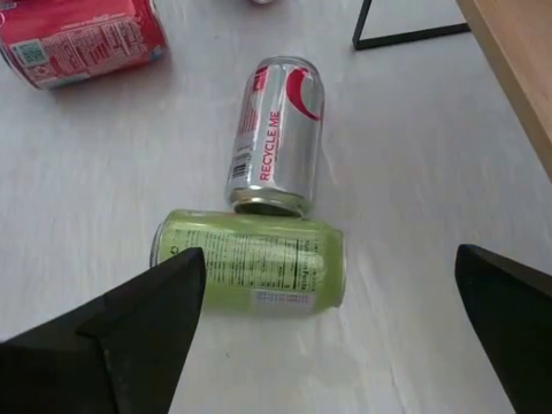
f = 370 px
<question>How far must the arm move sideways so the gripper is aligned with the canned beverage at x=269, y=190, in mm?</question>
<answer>left 27 millimetres</answer>
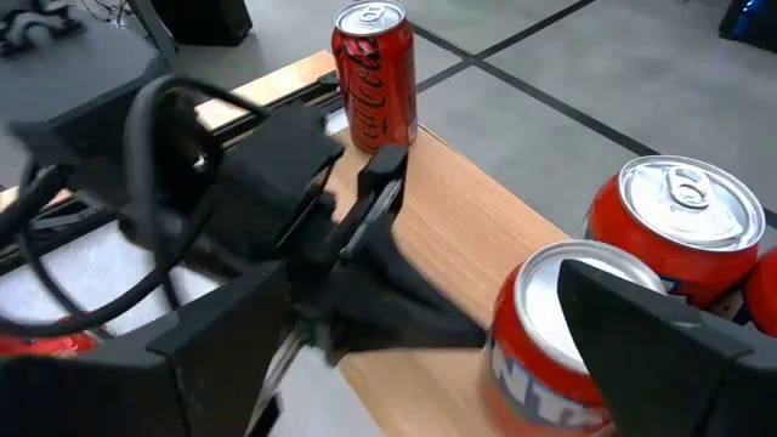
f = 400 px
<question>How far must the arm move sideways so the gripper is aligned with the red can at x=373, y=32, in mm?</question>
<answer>left 21 millimetres</answer>
